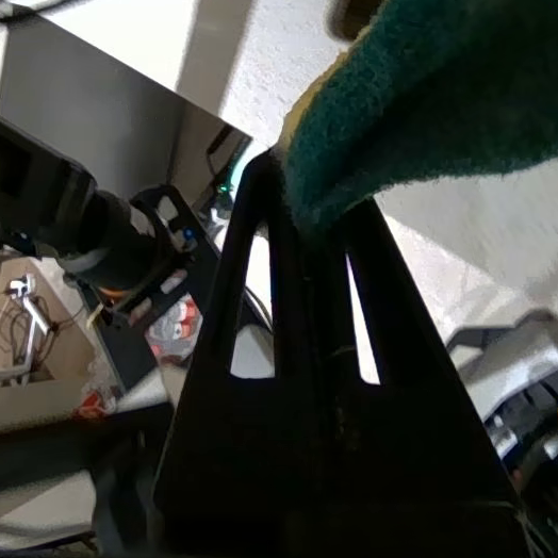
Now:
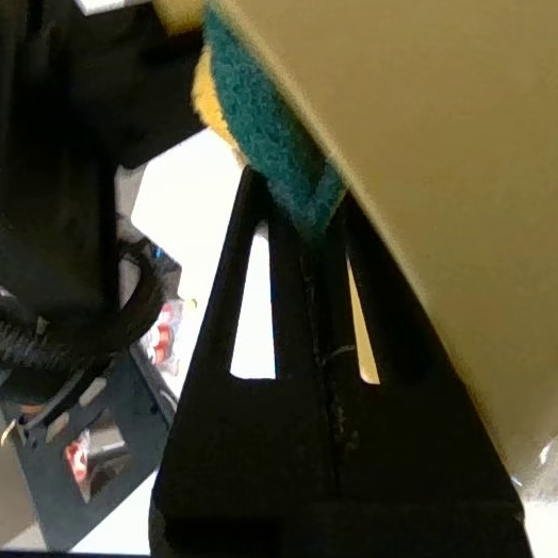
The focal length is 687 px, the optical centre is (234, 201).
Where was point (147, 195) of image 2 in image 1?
[244, 95]
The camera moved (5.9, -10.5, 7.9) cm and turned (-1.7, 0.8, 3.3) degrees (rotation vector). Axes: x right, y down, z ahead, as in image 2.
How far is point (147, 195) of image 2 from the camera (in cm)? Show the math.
In image 1: (244, 95)
Lens distortion: small
With the camera's turn undone = (244, 95) rotated by (1.7, -0.8, -3.3) degrees = (228, 74)
Shift in y = 74 - 195 = -121 px
Pixels from centre = 74 - 201 = -127 px
Depth = (focal length · move down - pixels from centre · move ahead) / shift = (687 · (-10.5) - (-127) · 7.9) / (-121) = (-7213.5 - (-1003.3)) / (-121) = -6210.2 / (-121) = 51.3 cm
